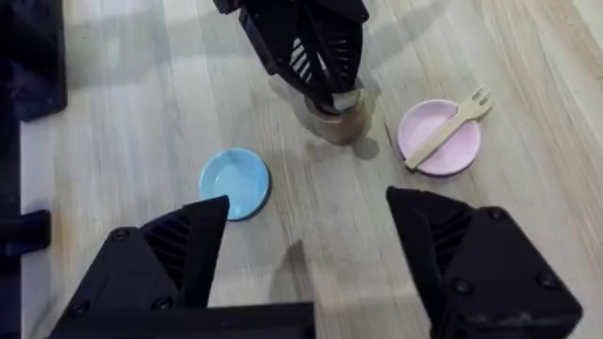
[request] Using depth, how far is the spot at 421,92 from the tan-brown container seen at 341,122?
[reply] 4.4 inches
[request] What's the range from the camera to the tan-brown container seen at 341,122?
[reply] 12.7 inches
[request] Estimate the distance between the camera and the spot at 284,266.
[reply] 13.8 inches
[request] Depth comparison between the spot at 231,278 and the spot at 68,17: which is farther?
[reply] the spot at 68,17
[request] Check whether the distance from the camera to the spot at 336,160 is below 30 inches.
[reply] yes
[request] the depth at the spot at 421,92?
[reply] 14.7 inches
